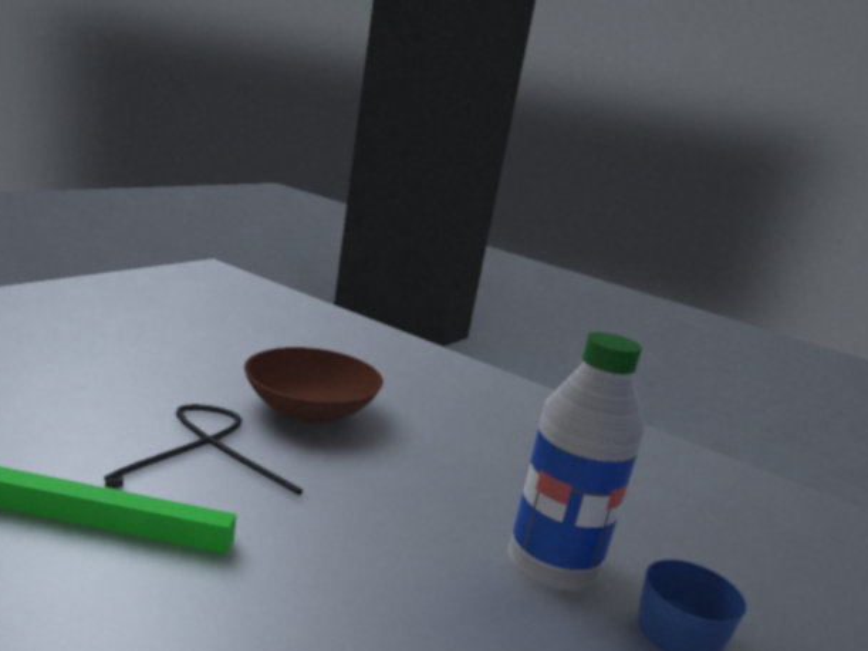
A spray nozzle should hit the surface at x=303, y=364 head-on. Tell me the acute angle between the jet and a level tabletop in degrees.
35 deg

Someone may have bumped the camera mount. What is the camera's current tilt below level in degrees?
18 deg

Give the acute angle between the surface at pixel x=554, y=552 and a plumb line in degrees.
0 deg

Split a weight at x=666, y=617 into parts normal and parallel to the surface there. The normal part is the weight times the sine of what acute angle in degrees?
6 deg

